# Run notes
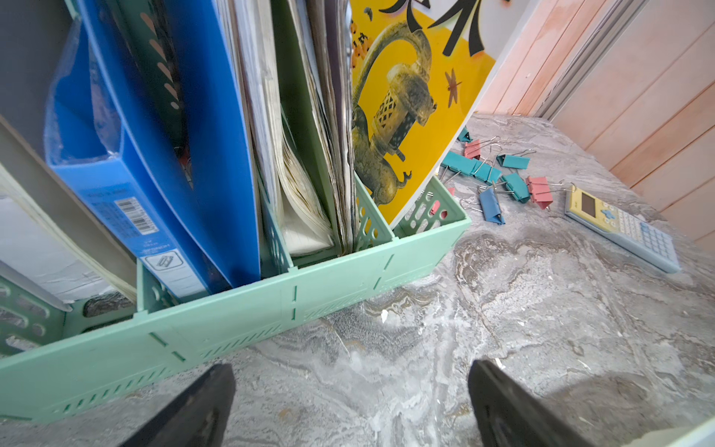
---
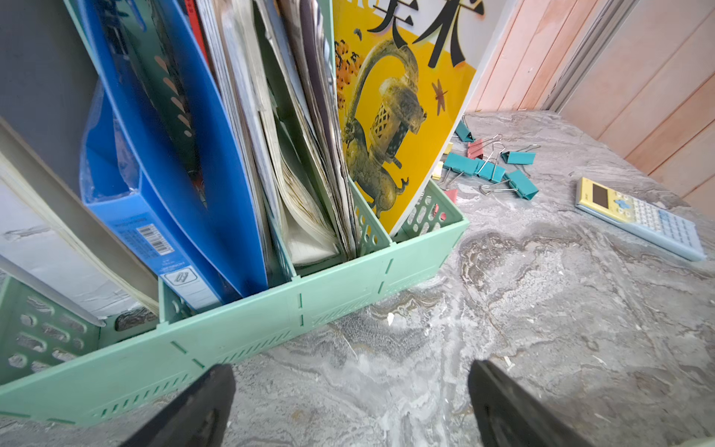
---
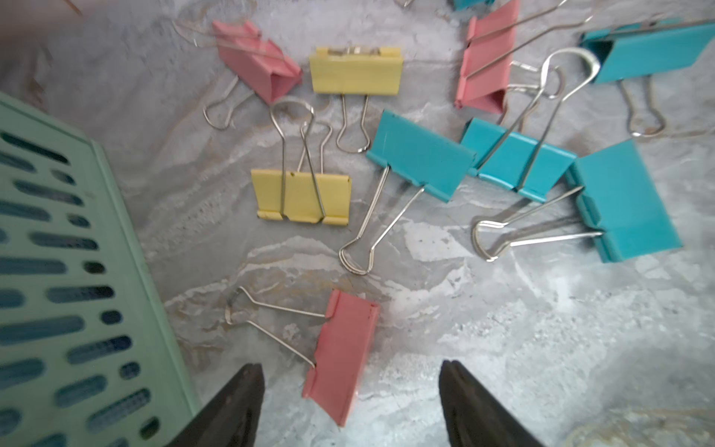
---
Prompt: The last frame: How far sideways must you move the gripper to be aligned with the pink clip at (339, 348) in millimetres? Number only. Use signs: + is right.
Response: -5

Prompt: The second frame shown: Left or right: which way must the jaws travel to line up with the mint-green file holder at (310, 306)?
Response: left

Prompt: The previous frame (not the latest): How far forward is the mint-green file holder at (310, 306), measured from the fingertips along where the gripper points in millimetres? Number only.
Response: 89

